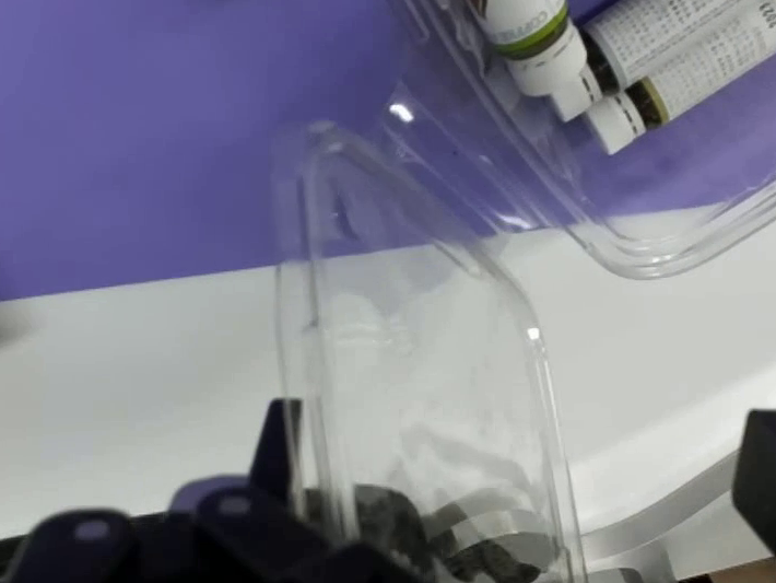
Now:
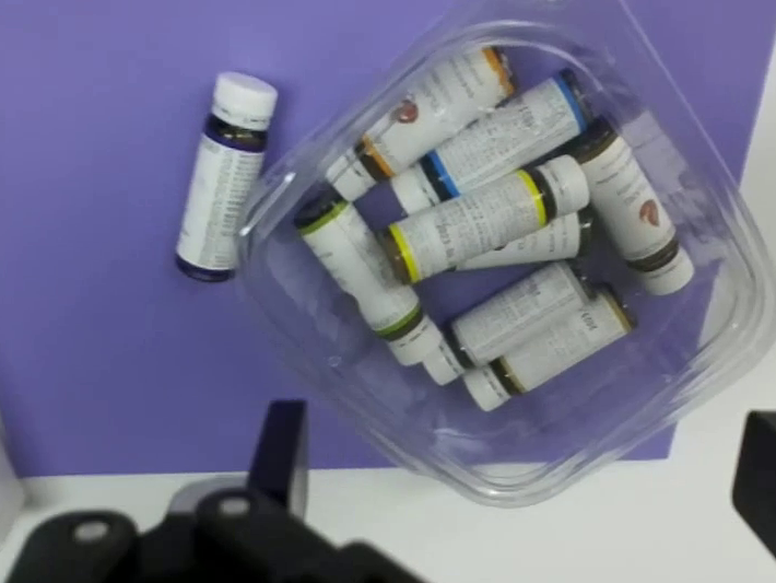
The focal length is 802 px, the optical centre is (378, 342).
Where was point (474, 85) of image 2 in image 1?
out of view
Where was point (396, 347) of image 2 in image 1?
[521, 69]
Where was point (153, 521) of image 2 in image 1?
[159, 339]
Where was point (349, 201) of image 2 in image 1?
out of view
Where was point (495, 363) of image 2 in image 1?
[637, 85]
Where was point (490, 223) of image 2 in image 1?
out of view
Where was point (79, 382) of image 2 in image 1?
[42, 159]
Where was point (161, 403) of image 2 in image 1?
[166, 180]
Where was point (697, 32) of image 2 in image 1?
out of view
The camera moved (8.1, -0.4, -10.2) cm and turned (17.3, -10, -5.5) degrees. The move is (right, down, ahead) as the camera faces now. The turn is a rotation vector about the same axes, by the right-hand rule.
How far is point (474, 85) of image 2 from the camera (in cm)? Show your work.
In image 1: out of view, so can't triangulate
Depth ≈ 29.1 cm
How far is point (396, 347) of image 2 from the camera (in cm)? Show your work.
In image 1: (521, 69)
Lens distortion: small
Without the rotation = (521, 69) rotated by (-17.3, 10, 5.5) degrees = (675, 336)
Shift in x = 675 - 396 = 279 px
Pixels from centre = 675 - 378 = 297 px
Depth = (focal length · move right - pixels from centre · move ahead) / shift = (802 · 8.1 - 297 · (-10.2)) / 279 = (6496.2 - (-3029.4)) / 279 = 9525.6 / 279 = 34.1 cm
